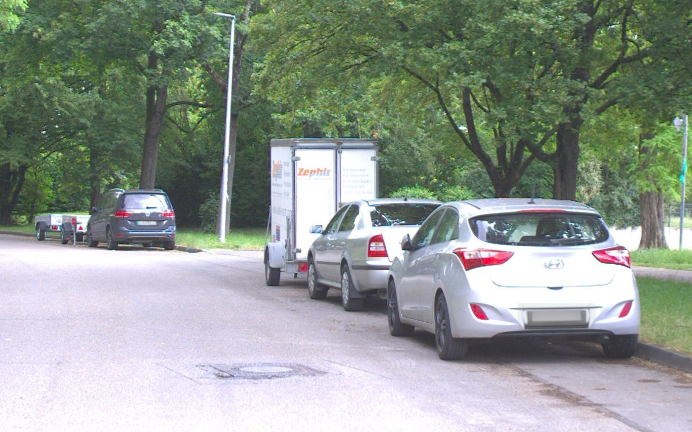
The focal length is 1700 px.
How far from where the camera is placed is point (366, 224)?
22.3 meters

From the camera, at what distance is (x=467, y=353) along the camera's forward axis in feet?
50.3

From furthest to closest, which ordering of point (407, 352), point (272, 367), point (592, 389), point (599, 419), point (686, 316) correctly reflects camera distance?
1. point (686, 316)
2. point (407, 352)
3. point (272, 367)
4. point (592, 389)
5. point (599, 419)

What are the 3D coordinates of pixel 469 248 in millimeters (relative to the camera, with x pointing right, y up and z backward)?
(1114, -290, -15332)

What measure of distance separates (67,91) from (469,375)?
5531 cm

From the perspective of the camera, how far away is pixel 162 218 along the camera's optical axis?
45.0 m

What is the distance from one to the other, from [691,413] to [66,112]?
192 feet

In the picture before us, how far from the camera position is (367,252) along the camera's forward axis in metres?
21.7

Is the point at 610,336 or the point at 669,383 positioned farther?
the point at 610,336

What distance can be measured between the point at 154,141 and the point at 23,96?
602cm

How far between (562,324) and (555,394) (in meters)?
1.81

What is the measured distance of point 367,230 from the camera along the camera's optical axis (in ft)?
71.4

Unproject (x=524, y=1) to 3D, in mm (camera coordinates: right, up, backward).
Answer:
(2569, 3072, -24566)

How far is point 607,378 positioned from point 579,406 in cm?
190

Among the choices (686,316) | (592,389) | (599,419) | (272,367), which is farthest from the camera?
(686,316)

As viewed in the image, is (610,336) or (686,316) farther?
(686,316)

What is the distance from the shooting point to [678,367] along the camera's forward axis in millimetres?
14788

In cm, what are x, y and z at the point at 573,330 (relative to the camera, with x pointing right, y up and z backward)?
(199, -100, -1489)

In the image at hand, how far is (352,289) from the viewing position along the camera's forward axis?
2271cm

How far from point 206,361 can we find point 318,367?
1355 millimetres

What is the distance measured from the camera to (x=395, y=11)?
27.1 metres

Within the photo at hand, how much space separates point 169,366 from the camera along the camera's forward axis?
14.8 metres

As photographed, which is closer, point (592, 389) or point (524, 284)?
point (592, 389)
